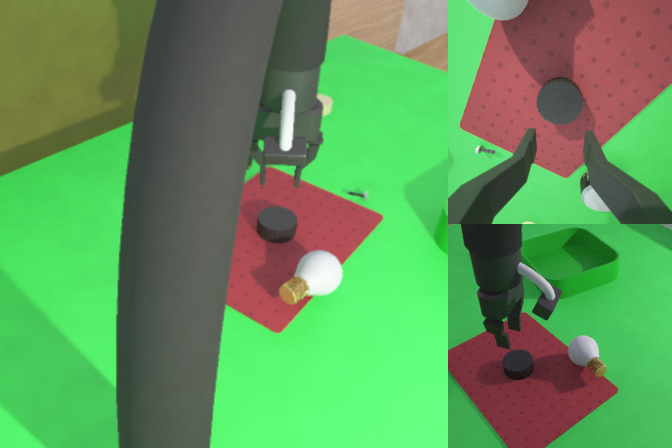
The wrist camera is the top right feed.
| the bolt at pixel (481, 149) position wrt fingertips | Left 0.13 m / down 0.08 m / forward 0.08 m. |
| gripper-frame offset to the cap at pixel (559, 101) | Left 0.00 m / up 0.01 m / forward 0.06 m. |
